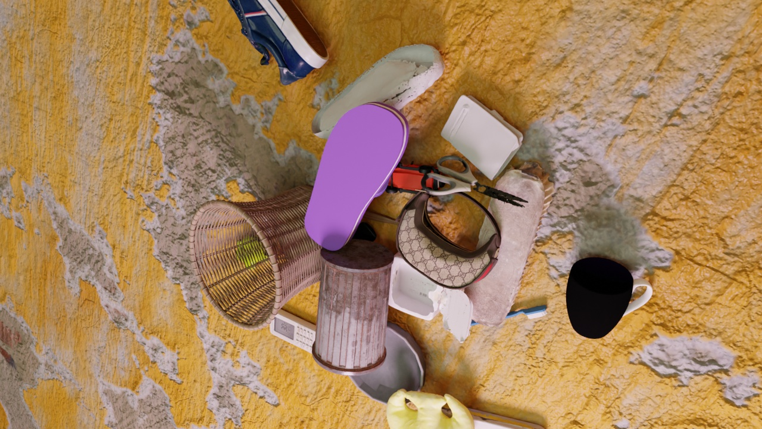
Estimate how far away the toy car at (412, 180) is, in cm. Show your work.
Opposite edges: (388, 184), (445, 185)
True size parallel to the image plane ≈ 9.2 cm
Size in pixels = sqrt((445 - 388)^2 + (185 - 184)^2) = 57 px
Focal length ≈ 550 px
Distance from the camera = focal length * true size / size in pixels = 550 * 9.2 / 57 = 88.8 cm
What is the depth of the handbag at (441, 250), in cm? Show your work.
Opposite edges: (395, 239), (501, 240)
True size parallel to the image plane ≈ 16.2 cm
Size in pixels = sqrt((501 - 395)^2 + (240 - 239)^2) = 106 px
Distance from the camera = focal length * true size / size in pixels = 550 * 16.2 / 106 = 84.1 cm
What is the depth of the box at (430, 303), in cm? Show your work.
Opposite edges: (390, 278), (472, 320)
True size parallel to the image plane ≈ 15.4 cm
Size in pixels = sqrt((472 - 390)^2 + (320 - 278)^2) = 92 px
Distance from the camera = focal length * true size / size in pixels = 550 * 15.4 / 92 = 92.1 cm
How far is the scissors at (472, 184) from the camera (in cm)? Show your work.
Opposite edges: (422, 187), (528, 202)
True size parallel to the image plane ≈ 15.8 cm
Size in pixels = sqrt((528 - 422)^2 + (202 - 187)^2) = 107 px
Distance from the camera = focal length * true size / size in pixels = 550 * 15.8 / 107 = 81.2 cm
